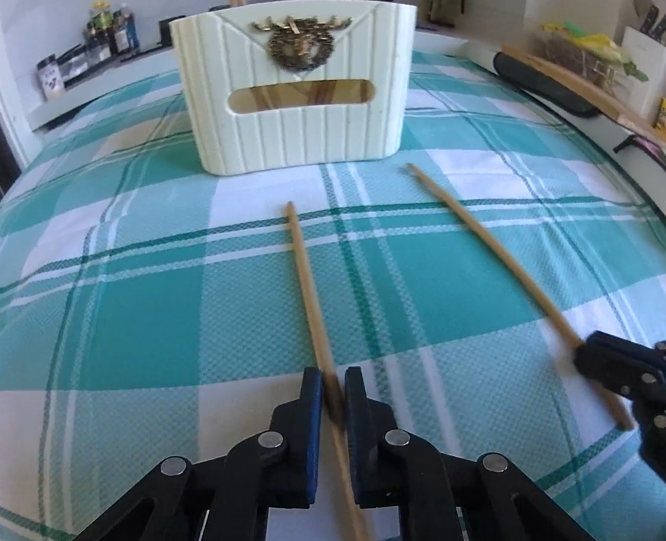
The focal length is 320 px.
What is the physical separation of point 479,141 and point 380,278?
0.708ft

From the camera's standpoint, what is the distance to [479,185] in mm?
221

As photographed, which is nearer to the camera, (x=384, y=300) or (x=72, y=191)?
(x=384, y=300)

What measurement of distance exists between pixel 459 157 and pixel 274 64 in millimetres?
170

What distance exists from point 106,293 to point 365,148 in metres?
0.202

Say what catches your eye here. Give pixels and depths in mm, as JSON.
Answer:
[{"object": "cloth", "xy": [127, 317], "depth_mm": 142}, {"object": "holder", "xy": [296, 96], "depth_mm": 188}]

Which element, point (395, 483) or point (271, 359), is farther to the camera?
point (271, 359)

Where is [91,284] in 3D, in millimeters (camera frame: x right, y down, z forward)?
(-151, 5, 155)

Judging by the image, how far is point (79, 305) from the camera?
0.476 ft

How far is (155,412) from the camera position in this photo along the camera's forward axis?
0.112 metres

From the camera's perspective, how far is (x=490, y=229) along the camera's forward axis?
188 millimetres

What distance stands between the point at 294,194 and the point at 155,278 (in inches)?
4.02

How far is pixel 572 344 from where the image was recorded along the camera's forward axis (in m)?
0.133

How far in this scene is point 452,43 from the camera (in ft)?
1.744

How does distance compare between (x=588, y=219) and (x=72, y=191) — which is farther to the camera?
(x=72, y=191)

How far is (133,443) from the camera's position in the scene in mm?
101

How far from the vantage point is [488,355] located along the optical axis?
0.131m

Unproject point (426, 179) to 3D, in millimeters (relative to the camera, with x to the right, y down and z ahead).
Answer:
(68, -67, 219)
